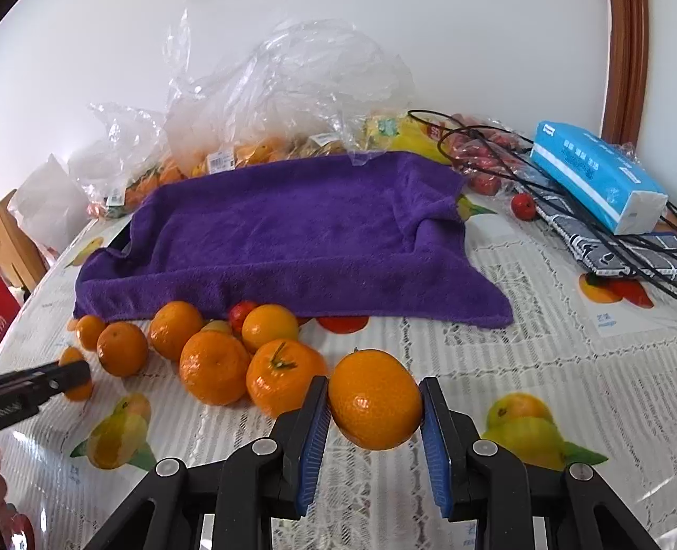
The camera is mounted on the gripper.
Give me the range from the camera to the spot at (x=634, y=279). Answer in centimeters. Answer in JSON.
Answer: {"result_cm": 19.4}
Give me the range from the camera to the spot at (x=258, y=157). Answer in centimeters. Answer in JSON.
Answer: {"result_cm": 42.2}
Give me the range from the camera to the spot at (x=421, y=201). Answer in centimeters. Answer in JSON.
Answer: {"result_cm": 24.7}
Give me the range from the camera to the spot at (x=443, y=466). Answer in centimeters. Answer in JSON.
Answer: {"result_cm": 6.5}
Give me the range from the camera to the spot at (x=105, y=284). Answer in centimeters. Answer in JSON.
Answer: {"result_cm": 23.0}
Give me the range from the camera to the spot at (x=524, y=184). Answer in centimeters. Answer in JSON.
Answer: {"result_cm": 28.7}
